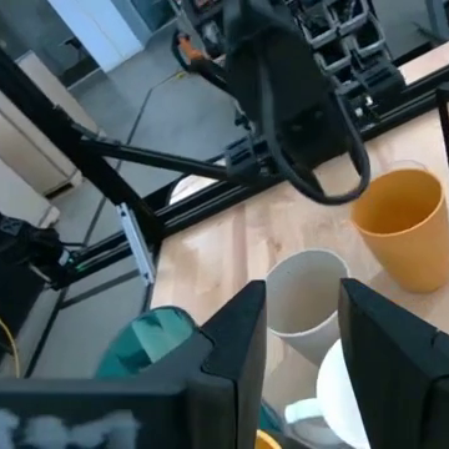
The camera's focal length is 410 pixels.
- Along the camera's left-right direction, which way would the white mug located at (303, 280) have to move to get farther from the orange cup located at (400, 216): right or left?
= left
- If the picture were rotated 90 degrees to the right, would the white mug sit above or below the orange cup?
= above
